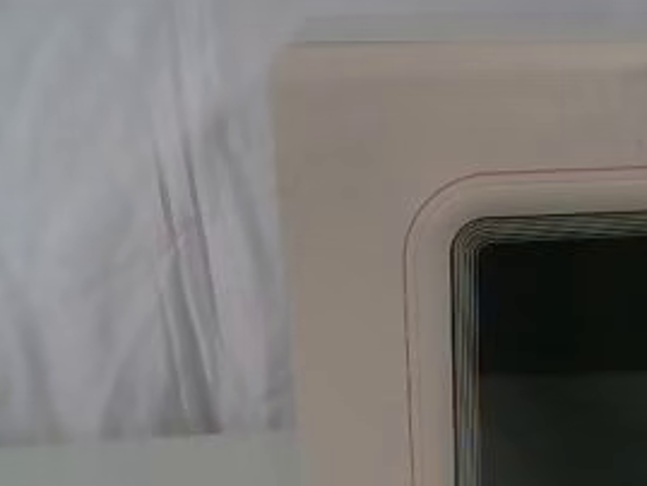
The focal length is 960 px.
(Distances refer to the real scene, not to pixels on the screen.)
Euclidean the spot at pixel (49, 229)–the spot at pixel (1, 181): 4.2 cm
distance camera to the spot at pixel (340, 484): 32.5 cm
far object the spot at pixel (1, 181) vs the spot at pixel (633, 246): the spot at pixel (1, 181)
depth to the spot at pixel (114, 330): 68.7 cm
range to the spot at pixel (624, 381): 32.4 cm
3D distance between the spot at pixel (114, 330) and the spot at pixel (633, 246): 45.6 cm
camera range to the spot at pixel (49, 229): 67.3 cm
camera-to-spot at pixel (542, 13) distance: 62.5 cm
